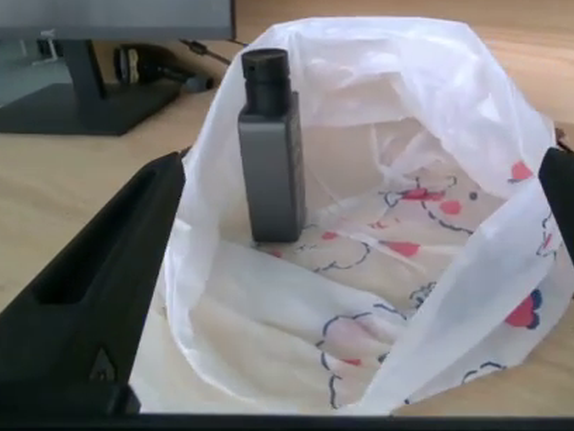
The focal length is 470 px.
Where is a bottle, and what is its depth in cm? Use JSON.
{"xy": [269, 150], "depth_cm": 31.4}
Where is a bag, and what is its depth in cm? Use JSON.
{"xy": [488, 114], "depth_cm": 36.7}
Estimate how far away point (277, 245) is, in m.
0.351
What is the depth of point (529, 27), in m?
0.516
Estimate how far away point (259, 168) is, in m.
0.321
